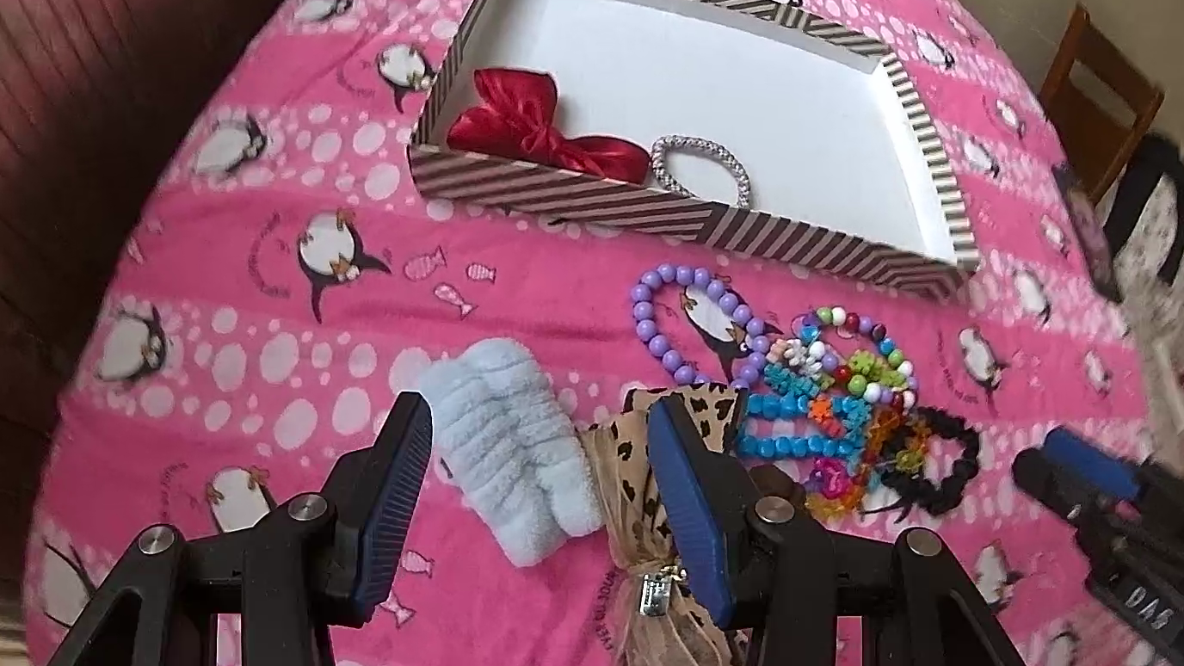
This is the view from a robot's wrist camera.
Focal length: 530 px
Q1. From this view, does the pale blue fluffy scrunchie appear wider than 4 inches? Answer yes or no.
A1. No.

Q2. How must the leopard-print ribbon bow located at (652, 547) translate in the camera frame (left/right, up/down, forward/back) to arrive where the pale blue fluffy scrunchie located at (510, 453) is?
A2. Left by 2.0 inches, up by 1.4 inches, forward by 0.2 inches.

